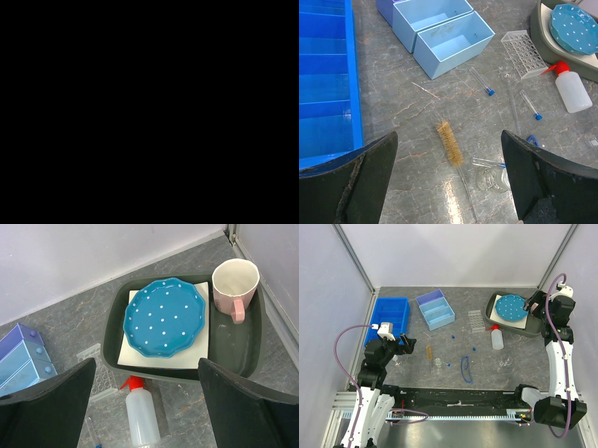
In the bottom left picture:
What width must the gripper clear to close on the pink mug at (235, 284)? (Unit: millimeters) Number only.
79
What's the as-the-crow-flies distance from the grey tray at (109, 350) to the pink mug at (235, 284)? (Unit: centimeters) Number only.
32.2
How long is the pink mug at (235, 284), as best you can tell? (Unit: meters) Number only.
0.110
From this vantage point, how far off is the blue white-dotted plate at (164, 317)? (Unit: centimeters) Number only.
43.0
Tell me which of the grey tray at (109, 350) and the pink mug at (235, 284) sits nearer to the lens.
pink mug
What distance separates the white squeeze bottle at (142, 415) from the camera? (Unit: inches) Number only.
14.6
